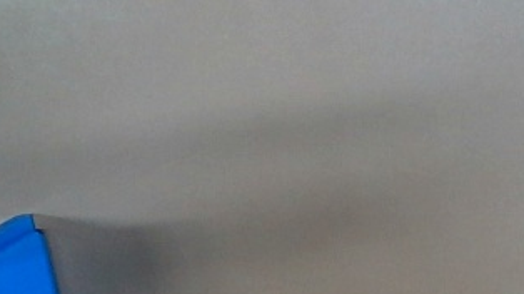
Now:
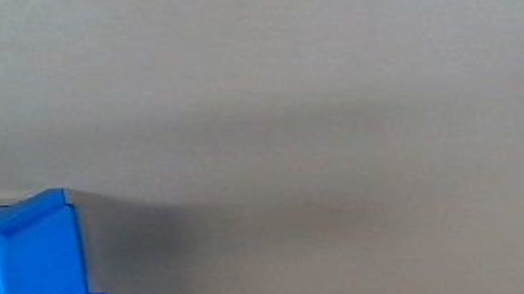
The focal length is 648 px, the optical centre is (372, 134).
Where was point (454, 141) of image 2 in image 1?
[418, 145]
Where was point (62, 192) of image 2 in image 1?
[31, 218]
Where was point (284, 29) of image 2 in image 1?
[240, 42]
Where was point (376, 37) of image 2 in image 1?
[332, 45]
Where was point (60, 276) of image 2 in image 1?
out of view
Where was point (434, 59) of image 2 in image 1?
[392, 64]
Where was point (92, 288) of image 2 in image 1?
out of view
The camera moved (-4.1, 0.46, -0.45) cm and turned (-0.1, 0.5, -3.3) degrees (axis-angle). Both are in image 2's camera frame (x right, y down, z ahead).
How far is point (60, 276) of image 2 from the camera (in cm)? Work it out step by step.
Match in image 1: out of view, so can't triangulate
Estimated depth ≈ 61.2 cm
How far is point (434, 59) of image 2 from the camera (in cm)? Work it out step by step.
Match in image 1: (392, 64)
Lens distortion: small
Without the rotation = (392, 64) rotated by (0.1, -0.5, 3.3) degrees = (390, 64)
Shift in x = 390 − 434 = -44 px
Pixels from centre = 390 − 372 = 18 px
Depth = (focal length × move right − pixels from centre × move ahead) ÷ shift = (648 × (-4.1) − 18 × (-0.45)) ÷ (-44) = (-2656.8 − (-8.1)) ÷ (-44) = -2648.7 ÷ (-44) = 60.2 cm
